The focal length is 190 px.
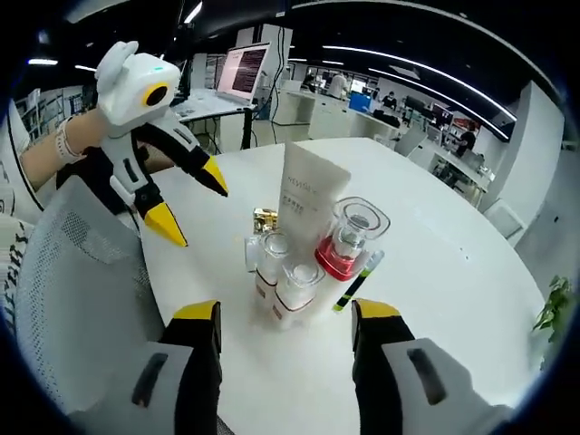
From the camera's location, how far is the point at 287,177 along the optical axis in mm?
155

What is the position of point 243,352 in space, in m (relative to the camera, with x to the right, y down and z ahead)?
(-0.050, 0.154, 0.176)

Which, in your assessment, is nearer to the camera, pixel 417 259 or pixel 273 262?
pixel 273 262

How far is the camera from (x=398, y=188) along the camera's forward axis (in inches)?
21.62

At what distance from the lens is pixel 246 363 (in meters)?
0.166

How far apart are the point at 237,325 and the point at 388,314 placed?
0.185 m

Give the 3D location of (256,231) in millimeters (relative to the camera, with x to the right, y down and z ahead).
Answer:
(-52, 23, 325)

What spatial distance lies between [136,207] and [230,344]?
0.583ft

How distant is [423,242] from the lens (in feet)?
1.202

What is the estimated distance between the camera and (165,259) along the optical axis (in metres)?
0.250

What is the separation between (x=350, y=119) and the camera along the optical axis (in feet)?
7.324

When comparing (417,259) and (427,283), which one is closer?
(427,283)

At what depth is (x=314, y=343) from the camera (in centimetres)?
19.5

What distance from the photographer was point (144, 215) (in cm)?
13.5

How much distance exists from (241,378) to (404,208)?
52.6 cm

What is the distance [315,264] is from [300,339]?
0.404 feet

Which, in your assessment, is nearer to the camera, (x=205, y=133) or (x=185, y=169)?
(x=185, y=169)
